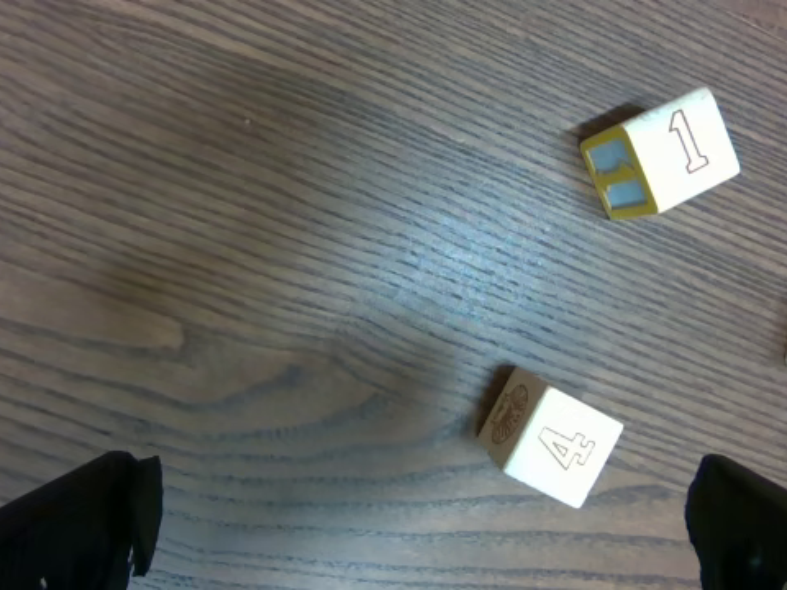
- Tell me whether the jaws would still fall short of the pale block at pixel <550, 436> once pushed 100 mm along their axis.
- no
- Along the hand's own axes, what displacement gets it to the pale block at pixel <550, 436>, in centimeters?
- 4.5 cm right, 3.8 cm down and 5.7 cm forward
